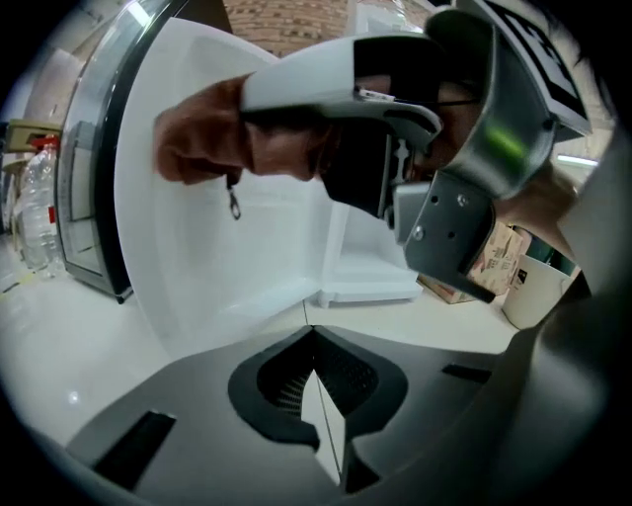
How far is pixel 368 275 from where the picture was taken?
1.221ft

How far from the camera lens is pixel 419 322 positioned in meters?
0.31

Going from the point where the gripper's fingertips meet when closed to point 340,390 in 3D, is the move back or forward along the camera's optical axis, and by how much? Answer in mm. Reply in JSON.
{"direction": "back", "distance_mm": 54}

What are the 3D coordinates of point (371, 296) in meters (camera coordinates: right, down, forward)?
(0.132, 0.107, 0.339)

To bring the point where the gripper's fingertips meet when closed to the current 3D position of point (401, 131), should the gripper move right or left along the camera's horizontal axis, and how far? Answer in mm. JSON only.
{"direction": "right", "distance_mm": 40}

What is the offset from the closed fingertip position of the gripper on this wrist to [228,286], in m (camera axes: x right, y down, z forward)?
(-0.131, -0.006, 0.078)

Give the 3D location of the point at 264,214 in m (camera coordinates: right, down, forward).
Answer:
(-0.073, -0.053, 0.199)

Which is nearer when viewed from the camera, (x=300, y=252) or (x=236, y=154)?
(x=236, y=154)

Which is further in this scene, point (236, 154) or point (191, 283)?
point (191, 283)

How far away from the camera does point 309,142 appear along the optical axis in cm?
8.0

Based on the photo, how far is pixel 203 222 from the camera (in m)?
0.14

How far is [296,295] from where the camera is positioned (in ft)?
0.94

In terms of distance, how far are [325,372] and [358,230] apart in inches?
18.46

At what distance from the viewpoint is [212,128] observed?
0.07 m

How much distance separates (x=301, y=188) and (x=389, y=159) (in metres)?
0.17

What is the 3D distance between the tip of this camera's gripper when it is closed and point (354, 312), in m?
0.25

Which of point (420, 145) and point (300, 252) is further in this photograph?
point (300, 252)

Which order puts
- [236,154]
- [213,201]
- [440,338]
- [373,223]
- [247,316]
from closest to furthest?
[236,154] → [213,201] → [247,316] → [440,338] → [373,223]

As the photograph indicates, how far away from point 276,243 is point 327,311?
0.20 meters

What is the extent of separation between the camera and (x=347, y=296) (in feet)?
1.07

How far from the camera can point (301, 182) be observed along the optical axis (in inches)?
8.98

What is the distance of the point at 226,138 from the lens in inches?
3.19

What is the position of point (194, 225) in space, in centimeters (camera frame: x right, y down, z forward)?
(-13.1, -2.9, 13.2)

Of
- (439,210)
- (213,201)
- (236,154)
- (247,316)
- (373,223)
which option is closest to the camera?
(439,210)

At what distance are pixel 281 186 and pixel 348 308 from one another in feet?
0.97

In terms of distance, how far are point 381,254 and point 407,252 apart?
465mm

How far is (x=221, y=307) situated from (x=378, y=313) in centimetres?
33.2
